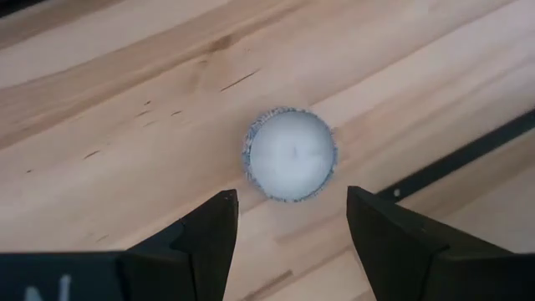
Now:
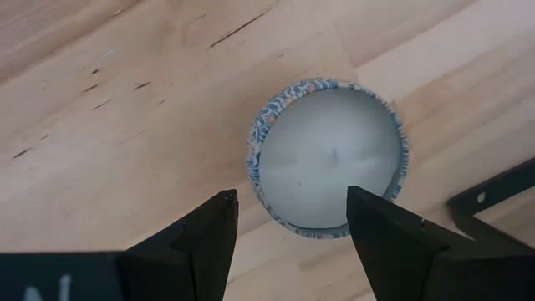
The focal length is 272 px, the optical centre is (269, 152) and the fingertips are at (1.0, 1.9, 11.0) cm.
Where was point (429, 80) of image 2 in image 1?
[357, 115]
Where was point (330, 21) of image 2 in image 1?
[295, 77]
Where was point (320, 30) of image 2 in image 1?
[289, 82]
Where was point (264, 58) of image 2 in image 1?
[254, 97]
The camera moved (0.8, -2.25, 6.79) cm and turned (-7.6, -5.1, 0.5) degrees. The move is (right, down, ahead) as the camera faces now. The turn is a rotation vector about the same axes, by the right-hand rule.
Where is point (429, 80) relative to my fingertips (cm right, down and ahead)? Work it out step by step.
Same point in image 1: (357, 115)
Lens distortion: small
Without the rotation = (357, 115) rotated by (7.6, 5.1, -0.5) degrees = (387, 74)
Shift in x = 387 − 429 = -42 px
Pixels from centre = 387 − 269 = 118 px
Depth = (focal length × move right − pixels from centre × move ahead) / shift = (272 × 0.8 − 118 × 6.79) / (-42) = (217.6 − 801.22) / (-42) = -583.62 / (-42) = 13.9 cm
Right of the camera = (x − centre x) × depth / focal length = (429 − 269) × 13.9 / 272 = 8.2 cm
Down from the camera = (y − centre y) × depth / focal length = (80 − 152) × 13.9 / 272 = -3.7 cm
From the fingertips = (right, down, depth) − fingertips = (8.2, -3.7, 13.9) − (1.0, 1.9, 11.0) = (7.2, -5.6, 2.9) cm
Would the fingertips close on that exact spot? no
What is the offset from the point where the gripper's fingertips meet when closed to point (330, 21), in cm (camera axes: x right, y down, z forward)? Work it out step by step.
Same point in image 1: (295, 77)
Lens distortion: small, but the parallax is too slight for a reliable depth
Estimated depth ≈ 12.0 cm
Right of the camera = (x − centre x) × depth / focal length = (330 − 269) × 12.0 / 272 = 2.7 cm
Down from the camera = (y − centre y) × depth / focal length = (21 − 152) × 12.0 / 272 = -5.8 cm
From the fingertips = (right, down, depth) − fingertips = (2.7, -5.8, 12.0) − (1.0, 1.9, 11.0) = (1.7, -7.7, 1.0) cm
Would the fingertips close on that exact spot? no
